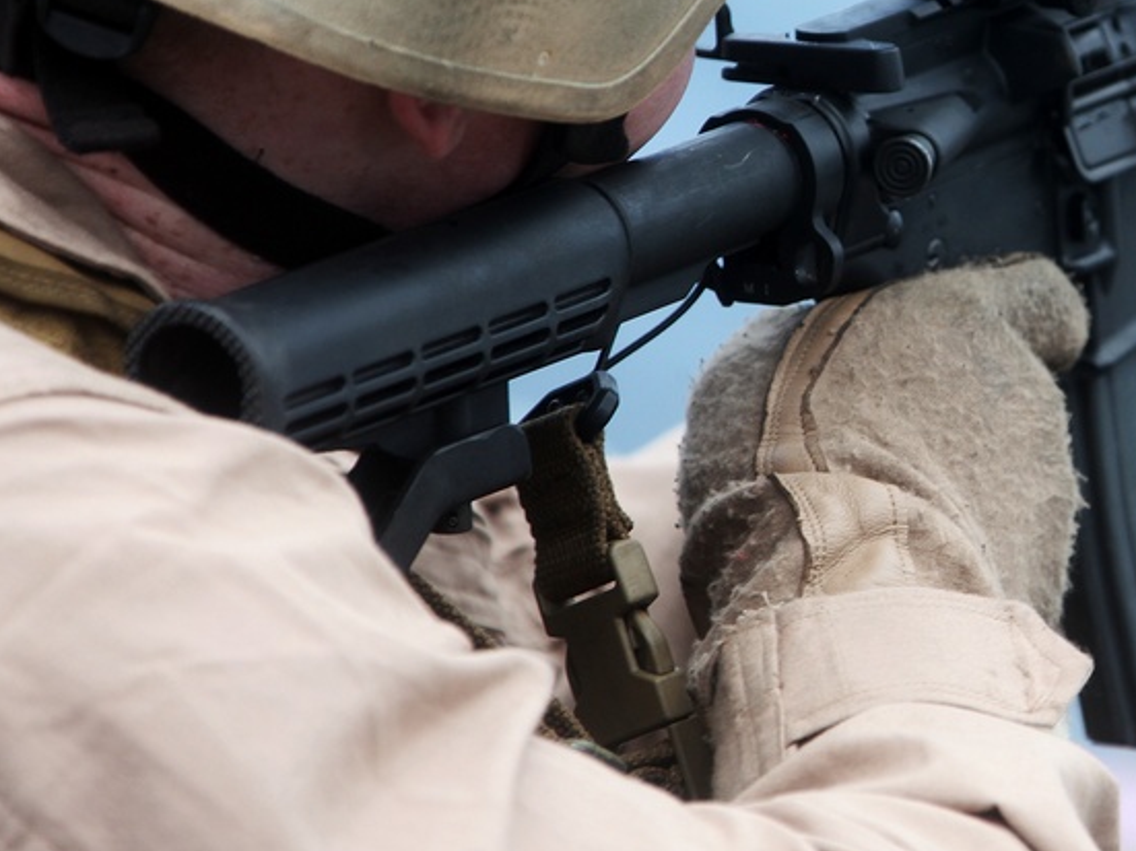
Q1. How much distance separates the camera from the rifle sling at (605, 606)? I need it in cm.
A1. The camera is 97.6 cm from the rifle sling at (605, 606).

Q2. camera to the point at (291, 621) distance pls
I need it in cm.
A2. 76.2 cm or so.

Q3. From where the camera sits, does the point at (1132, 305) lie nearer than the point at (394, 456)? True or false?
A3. False

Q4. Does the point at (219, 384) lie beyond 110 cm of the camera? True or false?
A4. False

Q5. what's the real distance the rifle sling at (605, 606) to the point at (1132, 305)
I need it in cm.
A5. About 23.2 cm apart.

